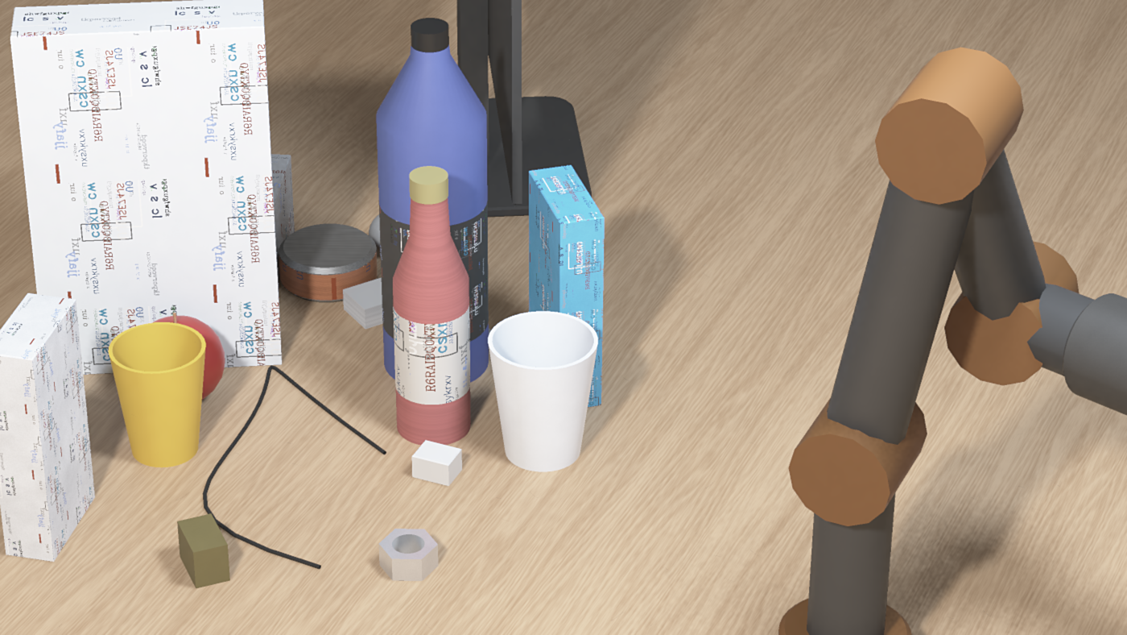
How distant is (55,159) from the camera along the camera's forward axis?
2294 mm

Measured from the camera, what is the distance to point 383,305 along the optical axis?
2379 millimetres

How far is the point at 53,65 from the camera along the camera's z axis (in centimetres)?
225.1

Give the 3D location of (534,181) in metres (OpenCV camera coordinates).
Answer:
(-0.024, -0.109, 2.326)

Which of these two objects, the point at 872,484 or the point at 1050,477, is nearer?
the point at 872,484

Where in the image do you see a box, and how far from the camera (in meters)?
(43, 428), 2.122 meters

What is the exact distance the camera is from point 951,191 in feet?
5.913

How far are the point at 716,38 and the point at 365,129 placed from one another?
40.2 cm

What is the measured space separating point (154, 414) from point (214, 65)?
0.277 m

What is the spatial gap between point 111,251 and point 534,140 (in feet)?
1.748

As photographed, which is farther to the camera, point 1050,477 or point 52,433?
point 1050,477

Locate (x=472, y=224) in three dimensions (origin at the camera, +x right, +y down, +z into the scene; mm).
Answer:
(-73, -75, 2320)

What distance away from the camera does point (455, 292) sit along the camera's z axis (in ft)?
7.380

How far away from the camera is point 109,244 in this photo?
92.11 inches

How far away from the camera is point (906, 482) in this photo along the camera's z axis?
2277mm

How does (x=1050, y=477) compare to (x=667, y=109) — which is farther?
(x=667, y=109)

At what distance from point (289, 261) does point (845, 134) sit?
0.593m

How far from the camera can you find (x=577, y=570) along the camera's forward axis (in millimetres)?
2175
